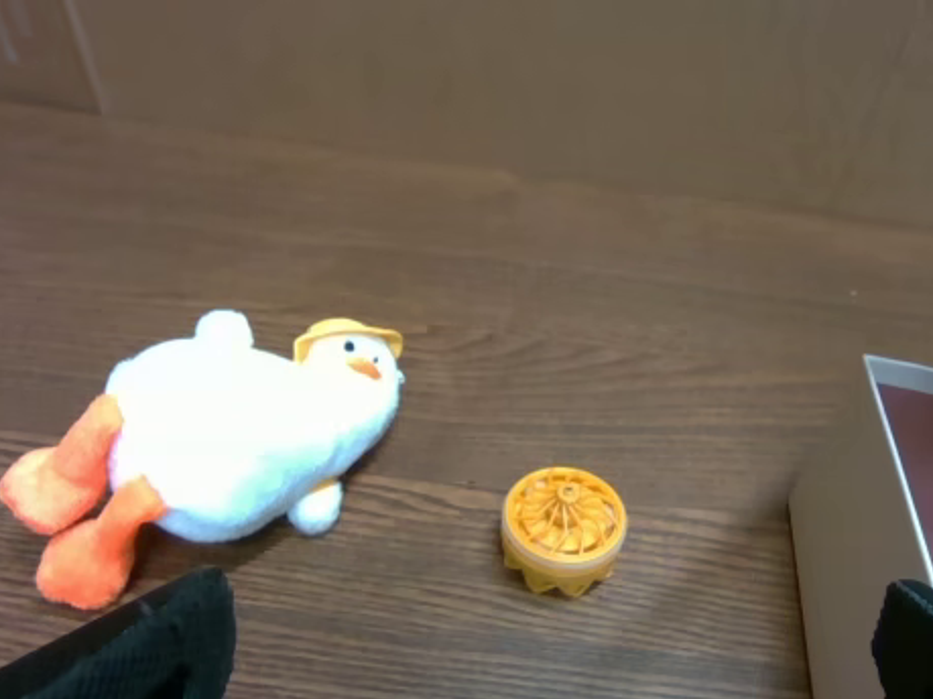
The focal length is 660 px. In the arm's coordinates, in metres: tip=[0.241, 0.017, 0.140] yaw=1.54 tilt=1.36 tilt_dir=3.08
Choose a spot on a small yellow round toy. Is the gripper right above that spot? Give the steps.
Small yellow round toy: pixel (564, 509)
Spot straight below the gripper: below the picture
Offset right in the picture: about 0.019 m
Offset up in the picture: about 0.126 m
Picture right, in the arm's axes = (cos(yaw), sin(yaw)) = (cos(1.54), sin(1.54)) = (0.031, 1.000)
Picture up, in the arm's axes = (-sin(yaw), cos(yaw)) = (-1.000, 0.031)
Move = offset right * picture right + offset up * picture up = 0.019 * (0.031, 1.000) + 0.126 * (-1.000, 0.031) = (-0.125, 0.023) m
Goal = tip + move = (0.241, 0.017) + (-0.125, 0.023) = (0.116, 0.040) m
Distance to move = sqrt((-0.125)^2 + 0.023^2) = 0.127 m
Lined up (within 0.02 m)? 0.127 >= 0.02, so no
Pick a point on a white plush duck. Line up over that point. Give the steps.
White plush duck: pixel (220, 435)
Spot straight below the gripper: below the picture
Offset right in the picture: about -0.110 m
Offset up in the picture: about 0.116 m
Picture right, in the arm's axes = (cos(yaw), sin(yaw)) = (cos(1.54), sin(1.54)) = (0.031, 1.000)
Picture up, in the arm's axes = (-sin(yaw), cos(yaw)) = (-1.000, 0.031)
Move = offset right * picture right + offset up * picture up = -0.110 * (0.031, 1.000) + 0.116 * (-1.000, 0.031) = (-0.119, -0.106) m
Goal = tip + move = (0.241, 0.017) + (-0.119, -0.106) = (0.122, -0.089) m
Distance to move = sqrt((-0.119)^2 + (-0.106)^2) = 0.159 m
Lined up already (within 0.02 m)? 0.159 >= 0.02, so no
